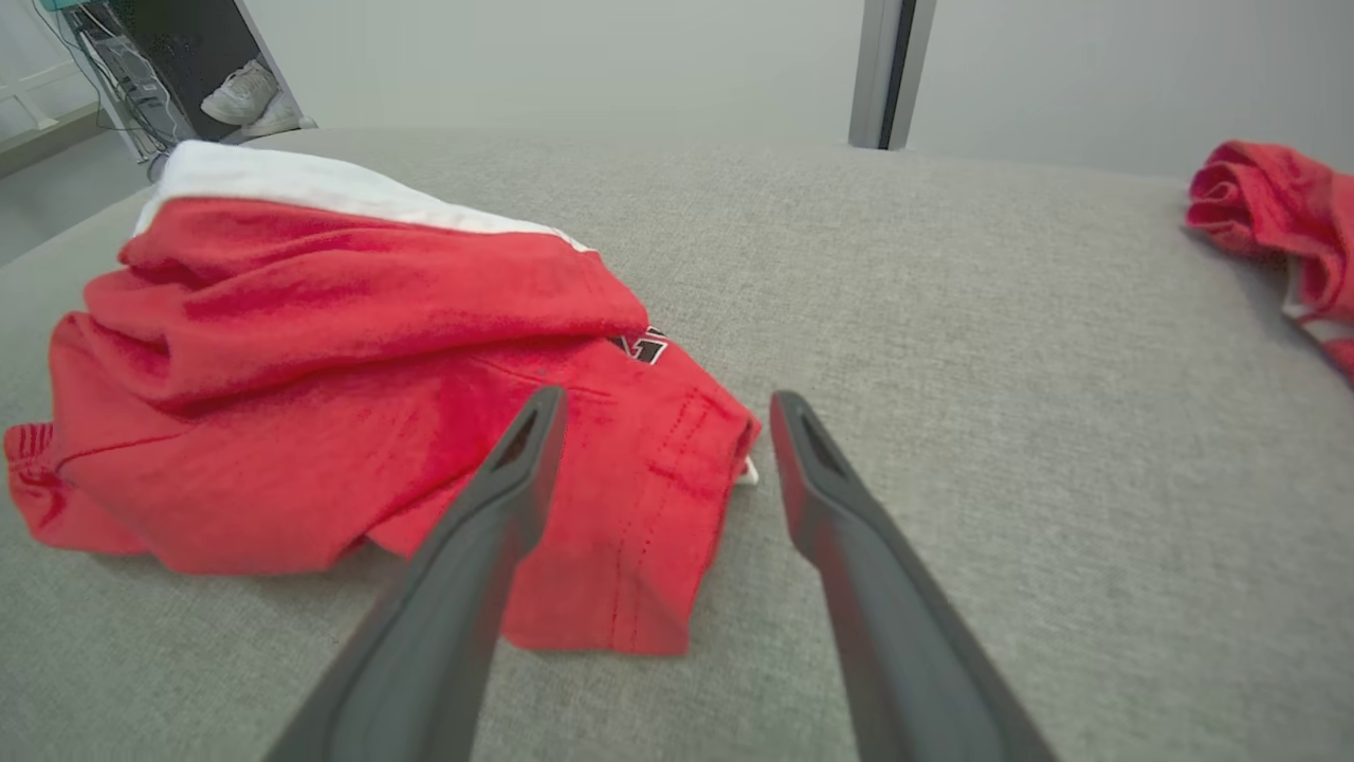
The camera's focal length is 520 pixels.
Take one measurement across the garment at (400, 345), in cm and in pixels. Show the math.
Real size ≈ 10.9 cm
Edge pixels: (358, 543), (432, 198)
Apparent size = √((432 - 358)² + (543 - 198)²) = 353 px
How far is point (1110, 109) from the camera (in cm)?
46.8
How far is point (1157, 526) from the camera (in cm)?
13.1
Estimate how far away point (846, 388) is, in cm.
17.2
